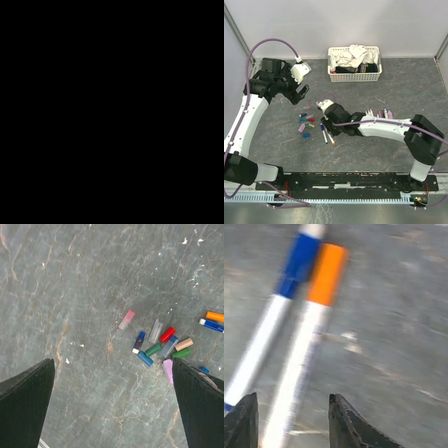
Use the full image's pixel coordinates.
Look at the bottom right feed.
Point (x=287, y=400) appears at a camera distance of 201 mm.
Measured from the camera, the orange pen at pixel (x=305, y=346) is 199 mm away.
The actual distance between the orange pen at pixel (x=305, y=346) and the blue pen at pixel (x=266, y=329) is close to 23 mm.
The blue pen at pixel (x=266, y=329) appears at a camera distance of 196 mm.
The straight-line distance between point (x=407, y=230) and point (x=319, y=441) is 124 mm.
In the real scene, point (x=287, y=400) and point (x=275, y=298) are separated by 56 mm, point to point.
